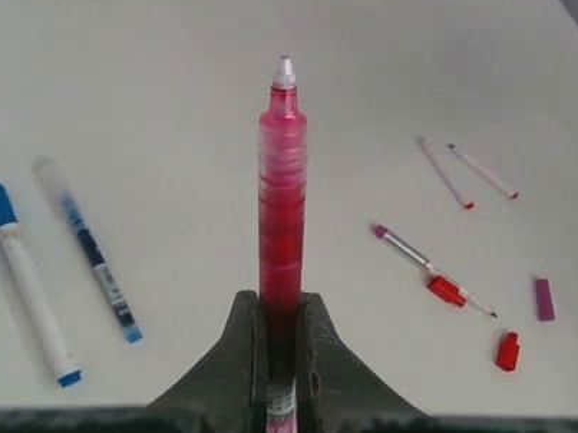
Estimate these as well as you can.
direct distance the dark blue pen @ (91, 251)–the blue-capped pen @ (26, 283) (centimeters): 5
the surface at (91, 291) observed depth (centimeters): 38
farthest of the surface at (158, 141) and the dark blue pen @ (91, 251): surface at (158, 141)
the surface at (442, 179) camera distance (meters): 0.54
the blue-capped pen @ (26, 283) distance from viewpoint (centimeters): 35
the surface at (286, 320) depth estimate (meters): 0.12
